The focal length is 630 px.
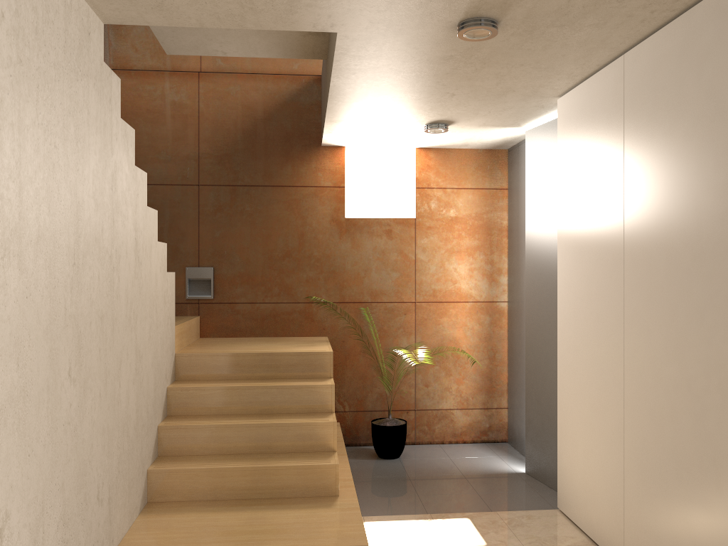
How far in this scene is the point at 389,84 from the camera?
3.56m

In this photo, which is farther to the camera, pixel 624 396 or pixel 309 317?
pixel 309 317

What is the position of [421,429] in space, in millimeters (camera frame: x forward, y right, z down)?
(5363, 493, 1327)

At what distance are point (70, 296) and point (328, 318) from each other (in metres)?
3.09

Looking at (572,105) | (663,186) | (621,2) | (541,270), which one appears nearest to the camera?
(621,2)

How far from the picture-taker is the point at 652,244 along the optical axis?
9.12 ft

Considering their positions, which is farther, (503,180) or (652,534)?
(503,180)

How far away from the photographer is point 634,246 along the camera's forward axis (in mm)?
2928

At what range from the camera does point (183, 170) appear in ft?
17.0

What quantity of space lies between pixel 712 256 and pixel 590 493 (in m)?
1.61

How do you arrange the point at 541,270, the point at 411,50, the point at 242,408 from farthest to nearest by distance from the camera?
the point at 541,270, the point at 242,408, the point at 411,50

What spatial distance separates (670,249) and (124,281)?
8.07ft

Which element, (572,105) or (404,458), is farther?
(404,458)

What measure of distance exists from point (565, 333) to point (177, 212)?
126 inches

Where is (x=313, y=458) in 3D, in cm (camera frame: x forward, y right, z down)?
(366, -29, 107)

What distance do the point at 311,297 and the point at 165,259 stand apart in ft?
5.30

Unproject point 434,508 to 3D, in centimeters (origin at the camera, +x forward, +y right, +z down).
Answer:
(391, 43, 146)

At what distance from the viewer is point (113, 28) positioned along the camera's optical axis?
17.1 feet

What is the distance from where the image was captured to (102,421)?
268 cm

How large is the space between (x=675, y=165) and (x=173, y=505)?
2.98m

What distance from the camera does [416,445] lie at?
211 inches

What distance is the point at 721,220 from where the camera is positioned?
2.32m

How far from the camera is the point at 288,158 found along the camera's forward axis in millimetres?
5255
